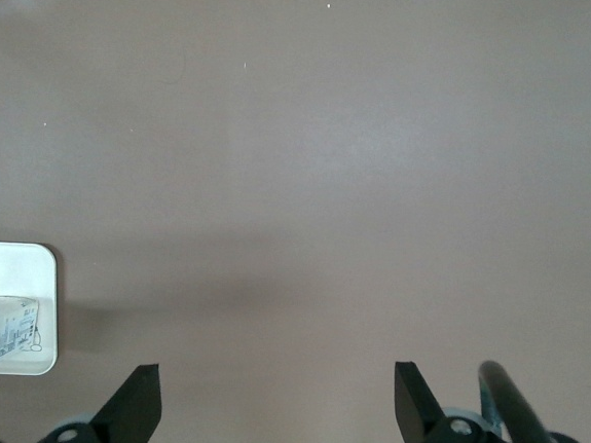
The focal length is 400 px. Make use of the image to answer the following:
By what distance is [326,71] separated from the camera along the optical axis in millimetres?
614

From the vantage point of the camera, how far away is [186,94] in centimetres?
62.0

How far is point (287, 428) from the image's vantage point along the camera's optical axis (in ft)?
2.206

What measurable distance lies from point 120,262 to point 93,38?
13.77 inches

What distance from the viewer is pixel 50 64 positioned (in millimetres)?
617

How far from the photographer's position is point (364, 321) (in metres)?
0.652

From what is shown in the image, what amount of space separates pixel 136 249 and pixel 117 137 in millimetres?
179

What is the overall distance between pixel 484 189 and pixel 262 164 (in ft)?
1.171

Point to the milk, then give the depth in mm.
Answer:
(4,332), 569 mm

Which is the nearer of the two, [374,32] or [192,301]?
[374,32]

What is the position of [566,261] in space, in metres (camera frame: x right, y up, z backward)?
(0.447, -0.066, -0.640)

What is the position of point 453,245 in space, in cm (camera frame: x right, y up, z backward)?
(25.7, -3.9, -63.9)

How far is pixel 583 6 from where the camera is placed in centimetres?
60.0

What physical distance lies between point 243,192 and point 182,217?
0.105 metres

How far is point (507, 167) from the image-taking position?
626 mm

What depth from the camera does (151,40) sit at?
612 mm
